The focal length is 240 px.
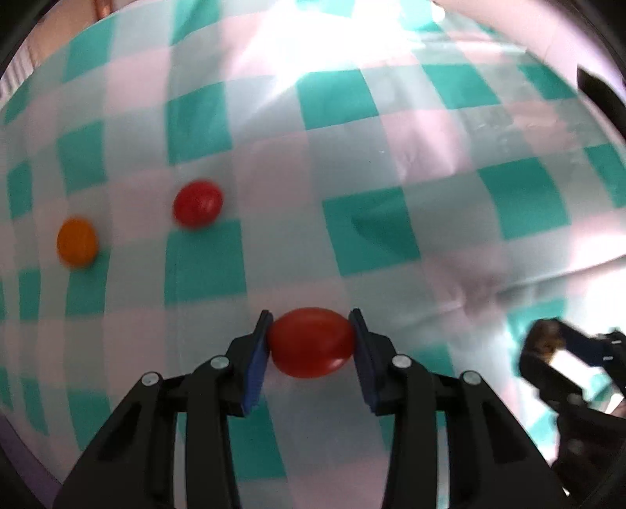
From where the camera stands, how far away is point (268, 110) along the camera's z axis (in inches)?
5.52

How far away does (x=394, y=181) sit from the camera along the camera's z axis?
0.144 m

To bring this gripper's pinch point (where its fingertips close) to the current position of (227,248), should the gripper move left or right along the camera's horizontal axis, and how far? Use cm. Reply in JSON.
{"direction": "left", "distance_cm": 5.0}

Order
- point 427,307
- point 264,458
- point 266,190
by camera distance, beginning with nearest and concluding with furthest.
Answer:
point 264,458 < point 427,307 < point 266,190

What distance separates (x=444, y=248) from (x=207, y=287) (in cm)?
14.4

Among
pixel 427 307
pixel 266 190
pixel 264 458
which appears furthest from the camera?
pixel 266 190

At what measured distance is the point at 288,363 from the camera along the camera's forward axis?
0.323 feet

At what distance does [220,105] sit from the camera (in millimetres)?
130

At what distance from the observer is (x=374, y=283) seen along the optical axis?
5.31 inches

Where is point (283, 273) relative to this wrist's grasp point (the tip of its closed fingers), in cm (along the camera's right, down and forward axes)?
(-1.5, -2.7, 0.4)

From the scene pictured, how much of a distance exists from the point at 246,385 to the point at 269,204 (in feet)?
0.364

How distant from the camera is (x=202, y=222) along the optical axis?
0.129 meters

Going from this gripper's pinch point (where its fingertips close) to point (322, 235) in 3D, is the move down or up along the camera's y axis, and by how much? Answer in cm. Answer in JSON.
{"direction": "up", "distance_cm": 4.9}

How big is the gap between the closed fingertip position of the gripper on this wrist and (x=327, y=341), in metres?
0.033

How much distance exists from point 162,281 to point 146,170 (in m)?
0.082

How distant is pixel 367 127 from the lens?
5.71 inches

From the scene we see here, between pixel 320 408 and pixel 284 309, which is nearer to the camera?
pixel 320 408

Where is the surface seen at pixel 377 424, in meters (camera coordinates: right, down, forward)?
(0.035, 0.087, 0.102)

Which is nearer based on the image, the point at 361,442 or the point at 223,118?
the point at 361,442

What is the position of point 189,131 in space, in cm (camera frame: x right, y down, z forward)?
(-8.4, -8.9, 13.4)

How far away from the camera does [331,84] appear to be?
0.456ft

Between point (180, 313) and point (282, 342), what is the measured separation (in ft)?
0.212

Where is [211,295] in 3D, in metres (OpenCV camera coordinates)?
(-0.056, 0.020, 0.126)

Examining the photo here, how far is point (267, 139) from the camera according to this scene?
0.150 metres

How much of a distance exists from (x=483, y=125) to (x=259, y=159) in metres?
0.169

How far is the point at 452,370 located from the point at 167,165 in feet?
0.755

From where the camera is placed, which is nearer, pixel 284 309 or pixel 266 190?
pixel 284 309
